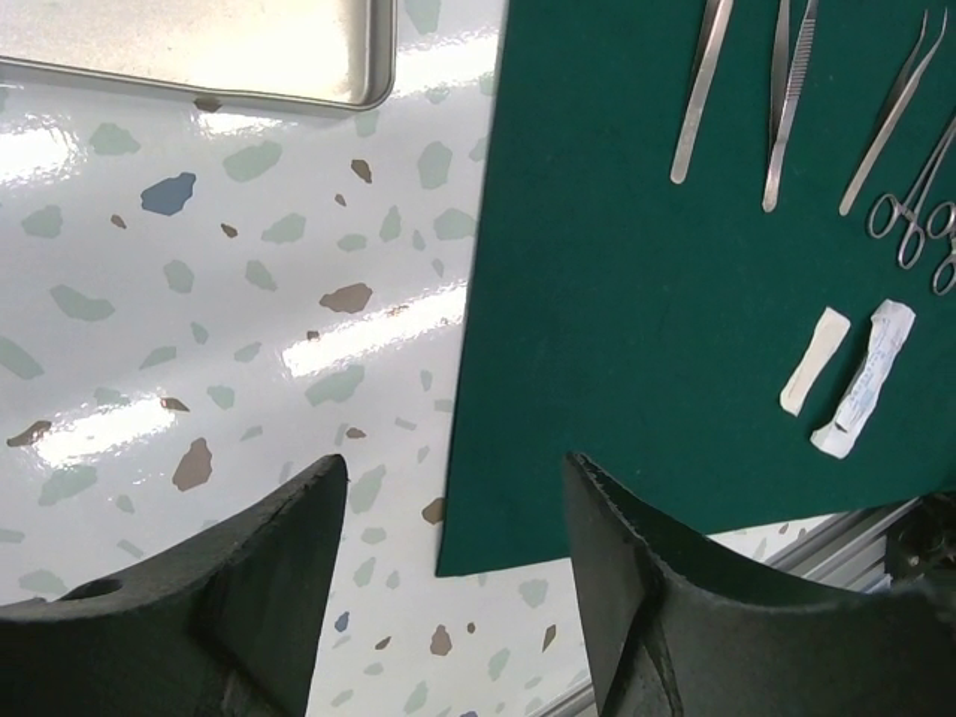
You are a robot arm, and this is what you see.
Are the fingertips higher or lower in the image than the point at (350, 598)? higher
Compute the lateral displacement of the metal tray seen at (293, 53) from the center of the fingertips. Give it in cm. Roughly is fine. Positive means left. 6
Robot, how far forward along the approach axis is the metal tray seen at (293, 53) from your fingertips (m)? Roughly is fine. 0.13
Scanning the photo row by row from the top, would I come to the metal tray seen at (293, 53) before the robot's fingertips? yes
